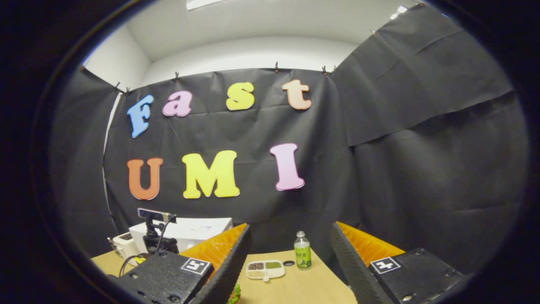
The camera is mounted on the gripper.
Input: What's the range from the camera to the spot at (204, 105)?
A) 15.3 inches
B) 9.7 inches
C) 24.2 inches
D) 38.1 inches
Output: D
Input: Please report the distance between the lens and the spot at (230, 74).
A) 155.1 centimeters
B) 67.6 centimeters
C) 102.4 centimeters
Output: C
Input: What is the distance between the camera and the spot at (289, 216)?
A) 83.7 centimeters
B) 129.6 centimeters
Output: A
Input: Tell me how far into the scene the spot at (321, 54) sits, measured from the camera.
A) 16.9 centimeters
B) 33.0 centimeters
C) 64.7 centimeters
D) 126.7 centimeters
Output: D
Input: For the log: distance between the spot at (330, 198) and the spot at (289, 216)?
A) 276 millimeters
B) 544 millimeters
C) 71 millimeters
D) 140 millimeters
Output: A
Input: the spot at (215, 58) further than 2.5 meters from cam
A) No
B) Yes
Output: A
